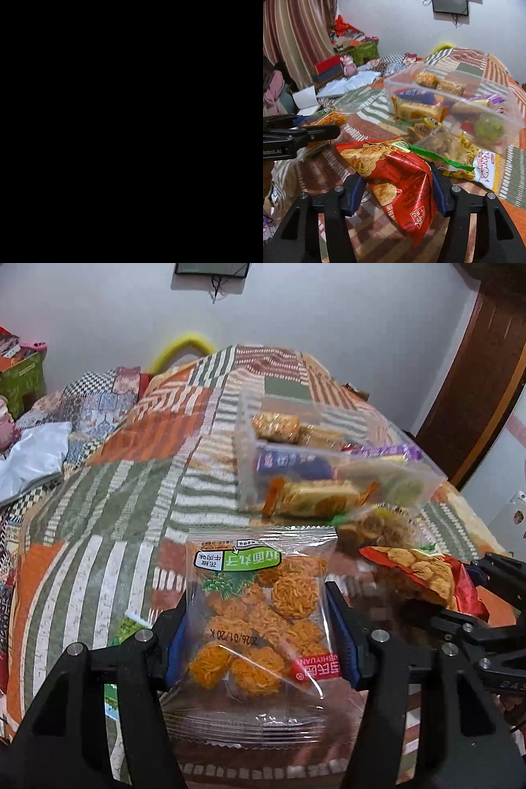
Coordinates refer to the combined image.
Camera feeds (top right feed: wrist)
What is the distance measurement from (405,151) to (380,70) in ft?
3.370

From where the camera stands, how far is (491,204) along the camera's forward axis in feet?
0.160

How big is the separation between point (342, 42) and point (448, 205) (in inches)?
75.08

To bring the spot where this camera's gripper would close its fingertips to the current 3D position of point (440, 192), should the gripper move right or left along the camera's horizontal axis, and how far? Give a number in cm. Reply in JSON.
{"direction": "right", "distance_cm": 2.7}

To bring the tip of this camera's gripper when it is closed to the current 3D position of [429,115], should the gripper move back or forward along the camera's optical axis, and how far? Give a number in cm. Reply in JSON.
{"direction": "forward", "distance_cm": 5.5}

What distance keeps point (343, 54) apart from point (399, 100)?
163.1cm

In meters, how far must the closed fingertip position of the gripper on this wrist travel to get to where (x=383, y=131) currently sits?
0.110

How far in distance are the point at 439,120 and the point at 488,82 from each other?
0.651ft

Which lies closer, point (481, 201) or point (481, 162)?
point (481, 201)

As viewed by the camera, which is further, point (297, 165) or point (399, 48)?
point (399, 48)

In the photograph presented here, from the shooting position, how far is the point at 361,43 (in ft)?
4.190

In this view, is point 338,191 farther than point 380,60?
No

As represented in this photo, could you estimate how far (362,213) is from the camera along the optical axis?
0.384 ft

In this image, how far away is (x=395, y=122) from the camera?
243 millimetres

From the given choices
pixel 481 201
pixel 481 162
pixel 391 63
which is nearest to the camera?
pixel 481 201

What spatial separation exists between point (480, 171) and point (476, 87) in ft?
0.748

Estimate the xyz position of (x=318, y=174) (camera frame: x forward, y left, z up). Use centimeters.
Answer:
(17.8, 13.2, -7.3)

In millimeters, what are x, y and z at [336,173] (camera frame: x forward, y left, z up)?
(176, 93, -67)

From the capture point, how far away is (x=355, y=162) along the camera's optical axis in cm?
8.7

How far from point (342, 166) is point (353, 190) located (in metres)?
0.126

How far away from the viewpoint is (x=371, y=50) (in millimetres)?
1448

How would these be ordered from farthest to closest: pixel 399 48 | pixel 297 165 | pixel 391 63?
pixel 399 48 > pixel 391 63 > pixel 297 165

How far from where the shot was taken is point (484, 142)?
17.1 cm

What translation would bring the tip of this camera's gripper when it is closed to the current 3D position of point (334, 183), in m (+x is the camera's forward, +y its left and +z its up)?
(0.036, 0.096, -0.040)

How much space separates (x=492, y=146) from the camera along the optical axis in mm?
163

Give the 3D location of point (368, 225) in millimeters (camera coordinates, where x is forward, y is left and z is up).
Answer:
(103, 28, -100)

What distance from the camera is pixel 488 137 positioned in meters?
0.160
